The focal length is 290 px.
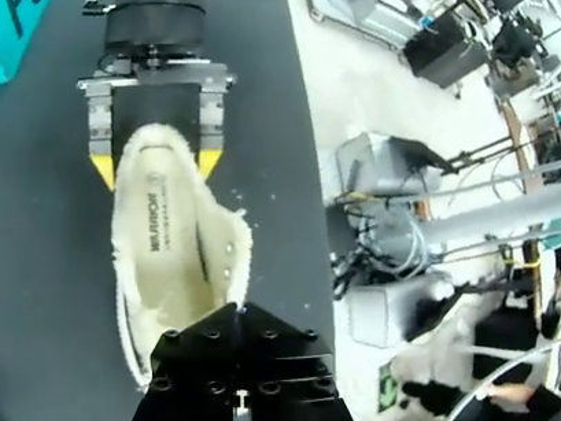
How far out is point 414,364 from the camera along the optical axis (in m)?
1.376

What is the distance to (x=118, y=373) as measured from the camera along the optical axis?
20.8 cm

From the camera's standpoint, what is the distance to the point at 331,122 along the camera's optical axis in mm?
1396

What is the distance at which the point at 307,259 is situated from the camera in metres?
0.325

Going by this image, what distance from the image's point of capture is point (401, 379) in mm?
1305

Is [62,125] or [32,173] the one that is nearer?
[32,173]

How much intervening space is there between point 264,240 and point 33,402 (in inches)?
12.08

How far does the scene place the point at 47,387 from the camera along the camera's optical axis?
169 millimetres

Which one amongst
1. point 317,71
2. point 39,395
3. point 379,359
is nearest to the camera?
point 39,395

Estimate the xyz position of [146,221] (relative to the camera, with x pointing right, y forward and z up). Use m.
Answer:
(-0.114, 0.228, -0.010)

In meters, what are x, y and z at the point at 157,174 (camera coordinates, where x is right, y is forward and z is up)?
(-0.109, 0.240, 0.032)

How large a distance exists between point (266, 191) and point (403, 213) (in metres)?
0.808

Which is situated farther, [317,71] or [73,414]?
[317,71]

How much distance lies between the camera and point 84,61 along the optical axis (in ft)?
0.806

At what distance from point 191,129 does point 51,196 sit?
0.153 m

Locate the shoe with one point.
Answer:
[170,257]

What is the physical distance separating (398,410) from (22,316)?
1.771m

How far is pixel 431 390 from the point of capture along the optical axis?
3.225 ft
